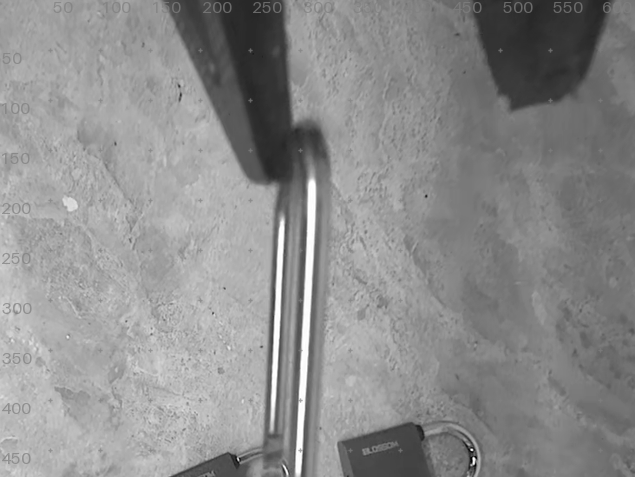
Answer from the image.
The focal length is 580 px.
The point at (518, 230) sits 14.5 inches from the camera.
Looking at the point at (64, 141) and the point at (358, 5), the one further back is the point at (358, 5).
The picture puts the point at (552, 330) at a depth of 14.0 inches.
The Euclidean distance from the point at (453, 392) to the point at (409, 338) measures 1.4 inches.
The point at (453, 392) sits 13.1 inches from the camera.
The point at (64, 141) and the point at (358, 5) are 7.2 inches apart.
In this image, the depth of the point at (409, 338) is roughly 13.2 inches.
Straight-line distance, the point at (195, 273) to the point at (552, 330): 7.8 inches.
